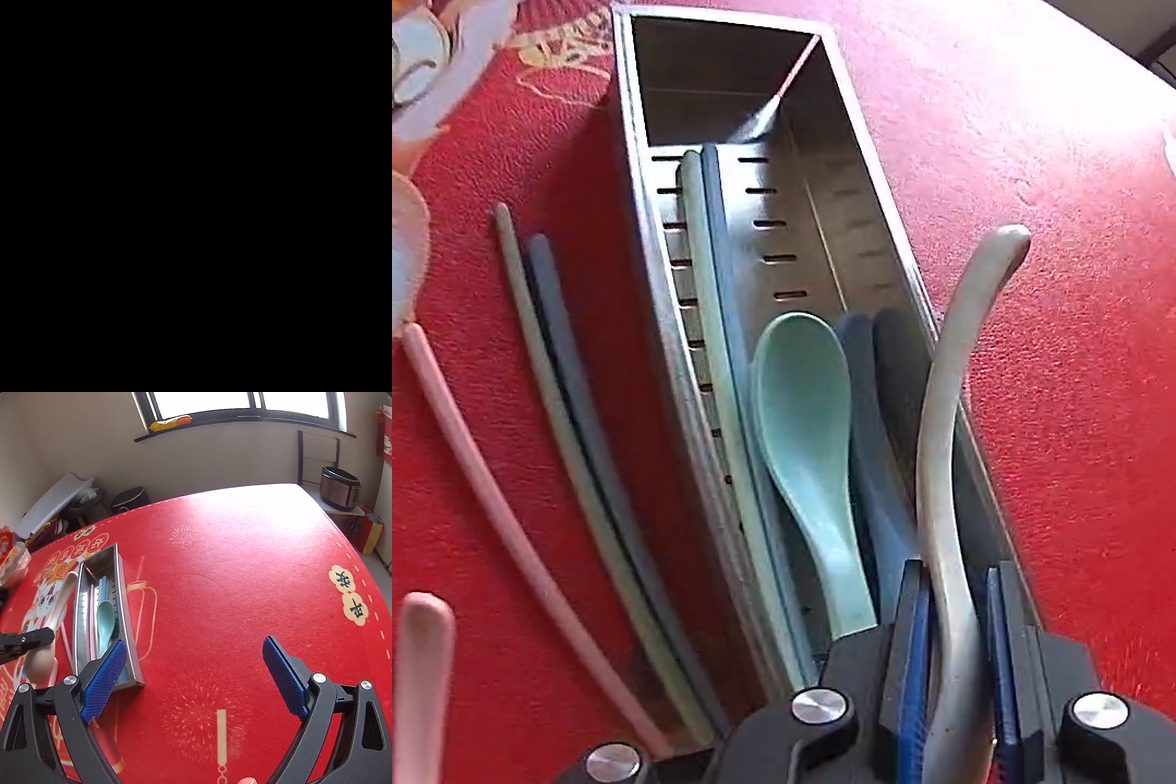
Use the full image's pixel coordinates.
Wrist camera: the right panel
the steel utensil tray seen at [732, 47] vs the pink chopstick seen at [493, 487] farther ... The steel utensil tray.
point [804, 498] range from camera ... 8.3 inches.
the green spoon seen at [803, 423] z distance from camera ... 8.7 inches.
distance between the green spoon seen at [803, 423] and the pink chopstick seen at [493, 487] ... 4.0 inches.
Euclidean the steel utensil tray seen at [732, 47]–the blue spoon seen at [870, 434] ... 6.5 inches.
shallower of point [482, 534] and the blue spoon seen at [870, 434] ... Point [482, 534].
point [736, 253] depth (from camera) ... 9.9 inches.
greater camera distance (point [584, 375], point [1031, 642]) ... Point [584, 375].
